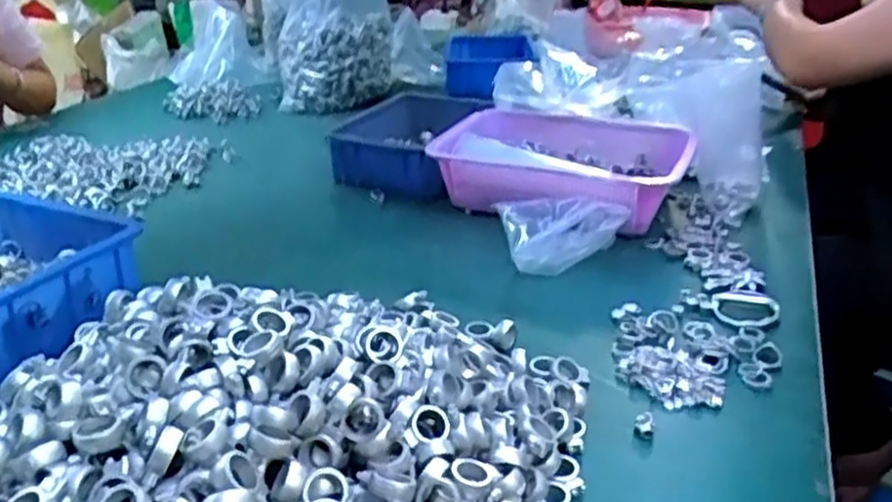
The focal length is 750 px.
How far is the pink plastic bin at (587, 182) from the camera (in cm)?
91.8
